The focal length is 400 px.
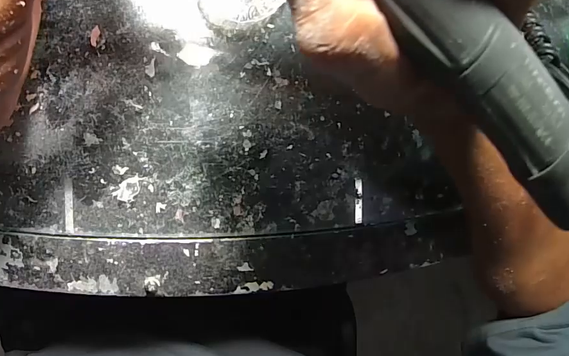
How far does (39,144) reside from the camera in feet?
0.564

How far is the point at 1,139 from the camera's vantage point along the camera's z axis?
0.164 meters

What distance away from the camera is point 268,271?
0.214 meters

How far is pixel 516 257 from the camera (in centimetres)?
20.6

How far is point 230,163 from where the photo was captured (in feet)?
0.670

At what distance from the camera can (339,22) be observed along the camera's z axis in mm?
82

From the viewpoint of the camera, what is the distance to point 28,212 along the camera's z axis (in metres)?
0.173
